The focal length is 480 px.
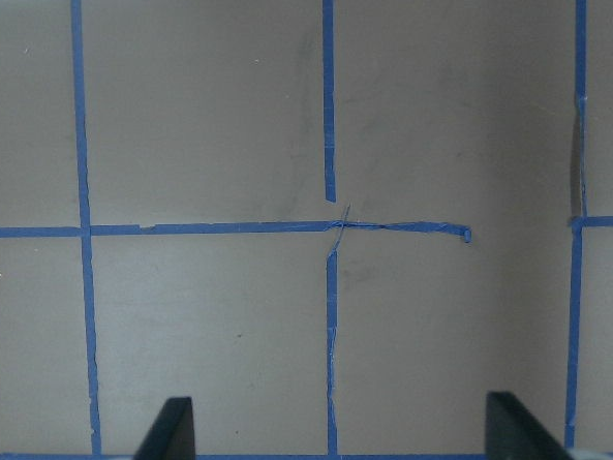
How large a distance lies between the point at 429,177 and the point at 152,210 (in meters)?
0.273

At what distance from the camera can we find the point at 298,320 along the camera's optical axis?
47.8 cm

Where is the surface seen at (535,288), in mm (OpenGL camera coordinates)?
(224, -58, -470)

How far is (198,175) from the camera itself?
47.0 cm

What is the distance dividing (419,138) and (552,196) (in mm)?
140

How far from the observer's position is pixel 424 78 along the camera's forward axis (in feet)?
1.505

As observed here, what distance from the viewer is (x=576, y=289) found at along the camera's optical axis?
0.470m

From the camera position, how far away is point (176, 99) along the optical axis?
465mm

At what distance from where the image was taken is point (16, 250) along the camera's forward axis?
18.83 inches

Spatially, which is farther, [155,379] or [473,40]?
[155,379]

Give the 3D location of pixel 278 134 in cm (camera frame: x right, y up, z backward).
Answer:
(-2.7, 9.2, -46.5)

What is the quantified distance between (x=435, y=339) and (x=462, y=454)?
122 mm

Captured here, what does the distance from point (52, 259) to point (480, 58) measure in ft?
1.516

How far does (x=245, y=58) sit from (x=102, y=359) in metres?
0.332

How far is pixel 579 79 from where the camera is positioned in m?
0.455

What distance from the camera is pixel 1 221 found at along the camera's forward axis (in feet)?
1.563

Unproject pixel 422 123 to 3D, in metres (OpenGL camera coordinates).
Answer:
(0.111, 0.102, -0.462)

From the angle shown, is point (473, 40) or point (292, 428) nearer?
point (473, 40)

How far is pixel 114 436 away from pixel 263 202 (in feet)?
0.942

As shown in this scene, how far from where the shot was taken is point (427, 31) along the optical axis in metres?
0.456
